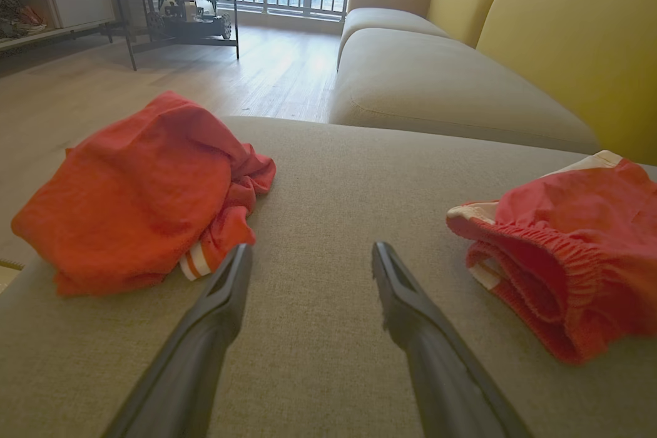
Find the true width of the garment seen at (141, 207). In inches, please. The garment seen at (141, 207) has a width of 5.7 in.
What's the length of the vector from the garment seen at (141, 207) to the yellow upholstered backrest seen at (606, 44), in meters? Taking depth into account, the garment seen at (141, 207) and the yellow upholstered backrest seen at (606, 44) are 1.029 m apart.
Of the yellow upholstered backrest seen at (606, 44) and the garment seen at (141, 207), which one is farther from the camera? Of the garment seen at (141, 207) and the yellow upholstered backrest seen at (606, 44), the camera is farther from the yellow upholstered backrest.
